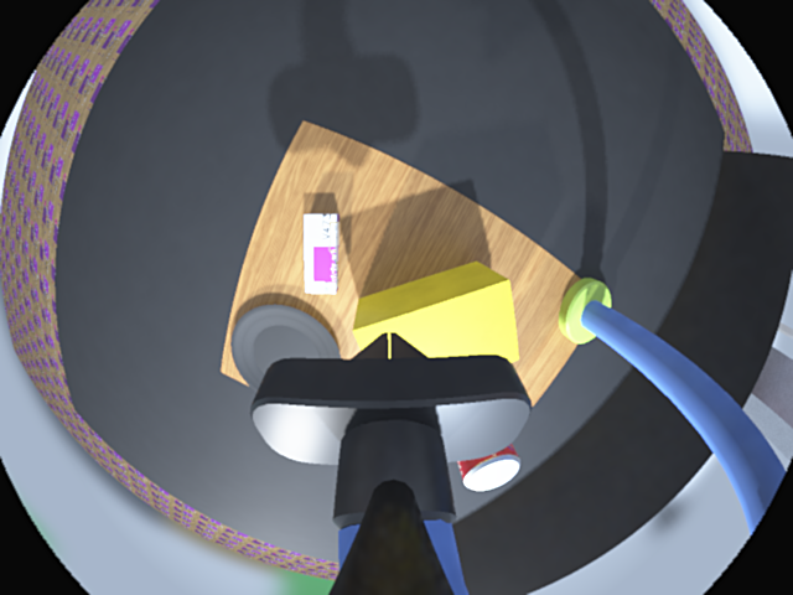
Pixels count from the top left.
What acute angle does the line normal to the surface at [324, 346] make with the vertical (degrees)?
18
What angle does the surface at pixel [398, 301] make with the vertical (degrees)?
0
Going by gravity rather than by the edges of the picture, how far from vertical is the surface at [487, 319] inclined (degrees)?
90
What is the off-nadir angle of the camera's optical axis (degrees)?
19
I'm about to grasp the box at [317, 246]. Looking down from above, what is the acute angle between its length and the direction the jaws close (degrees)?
86
